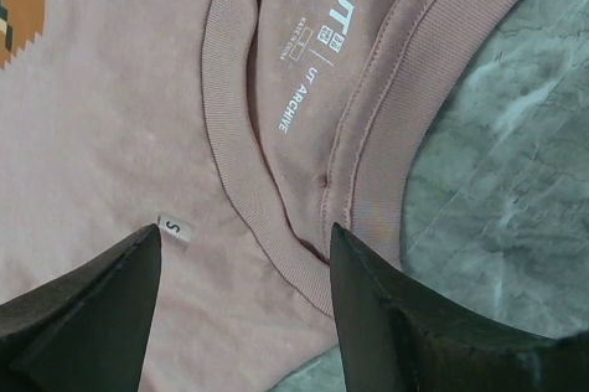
To line up with the collar at x=350, y=130, the gripper must shift right.
Measured from the camera, the collar at x=350, y=130 is 16.3 cm away.
